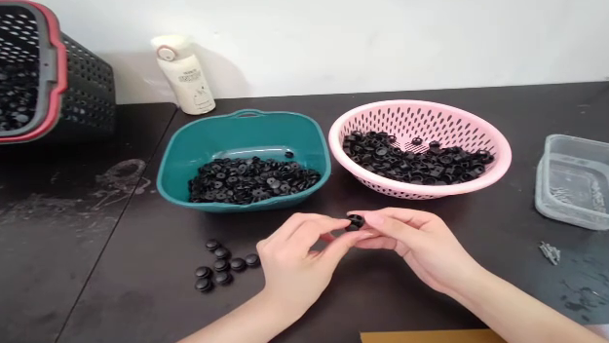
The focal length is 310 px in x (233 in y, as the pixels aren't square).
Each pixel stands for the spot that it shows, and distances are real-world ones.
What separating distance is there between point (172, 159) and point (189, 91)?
0.23m

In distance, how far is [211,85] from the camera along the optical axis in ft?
2.02

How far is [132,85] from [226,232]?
1.458ft

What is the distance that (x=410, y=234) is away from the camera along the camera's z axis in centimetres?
27.1

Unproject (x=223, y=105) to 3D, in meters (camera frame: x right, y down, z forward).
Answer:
(-0.172, -0.186, 0.639)

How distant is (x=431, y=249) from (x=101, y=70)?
24.00 inches

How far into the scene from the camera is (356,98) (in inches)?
25.41

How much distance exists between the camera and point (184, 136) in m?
0.45

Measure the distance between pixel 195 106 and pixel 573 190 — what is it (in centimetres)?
64.7

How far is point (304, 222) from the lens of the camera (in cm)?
27.6

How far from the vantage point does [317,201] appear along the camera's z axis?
1.687ft

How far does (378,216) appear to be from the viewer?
0.29 metres

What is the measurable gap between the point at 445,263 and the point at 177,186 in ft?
1.07

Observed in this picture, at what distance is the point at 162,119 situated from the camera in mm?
612

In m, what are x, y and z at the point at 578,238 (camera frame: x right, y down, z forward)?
(0.341, 0.110, 0.390)

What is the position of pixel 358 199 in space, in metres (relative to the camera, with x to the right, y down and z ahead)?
(0.085, 0.058, 0.495)

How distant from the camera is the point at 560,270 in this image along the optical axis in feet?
1.19
